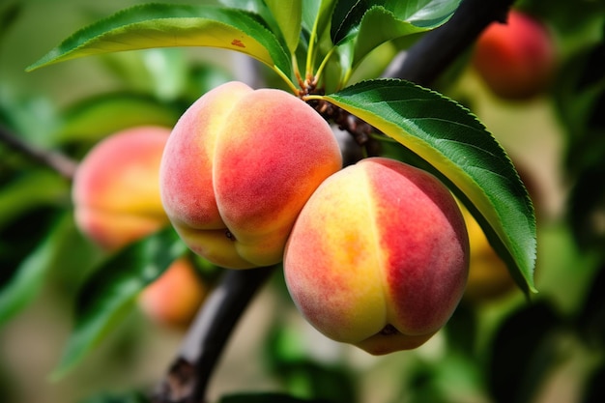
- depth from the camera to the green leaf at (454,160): 0.384 metres
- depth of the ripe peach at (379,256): 0.388 metres
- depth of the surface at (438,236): 0.392 metres
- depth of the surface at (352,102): 0.393 metres
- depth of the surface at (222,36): 0.410 metres
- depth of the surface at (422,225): 0.391 metres
